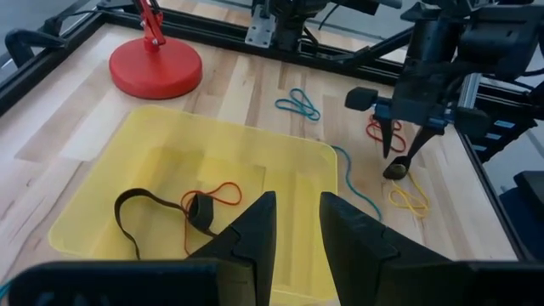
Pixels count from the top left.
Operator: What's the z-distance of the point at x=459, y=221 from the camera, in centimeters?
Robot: 39.7 cm
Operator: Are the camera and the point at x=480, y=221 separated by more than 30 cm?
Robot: yep
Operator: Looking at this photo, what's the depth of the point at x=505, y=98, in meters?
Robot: 0.617 m
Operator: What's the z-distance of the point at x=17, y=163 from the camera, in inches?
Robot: 12.8 in
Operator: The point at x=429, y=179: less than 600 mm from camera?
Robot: yep
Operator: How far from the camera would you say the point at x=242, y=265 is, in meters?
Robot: 0.051 m
